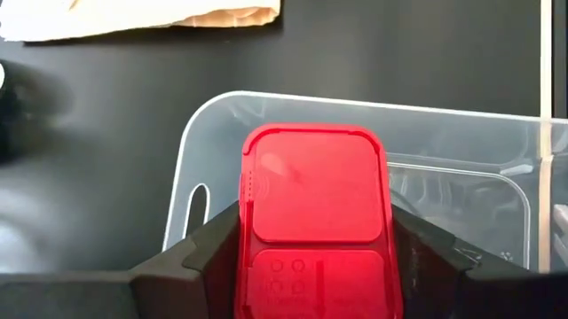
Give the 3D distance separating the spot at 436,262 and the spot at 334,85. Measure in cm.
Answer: I get 15.7 centimetres.
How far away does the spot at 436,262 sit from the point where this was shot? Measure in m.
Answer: That's 0.067 metres.
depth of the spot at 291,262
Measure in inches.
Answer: Roughly 3.1 inches.
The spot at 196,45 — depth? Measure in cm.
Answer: The camera is 21.8 centimetres from the spot at 196,45.
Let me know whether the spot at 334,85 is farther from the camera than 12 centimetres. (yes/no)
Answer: yes
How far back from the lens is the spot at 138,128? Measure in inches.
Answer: Roughly 8.5 inches.
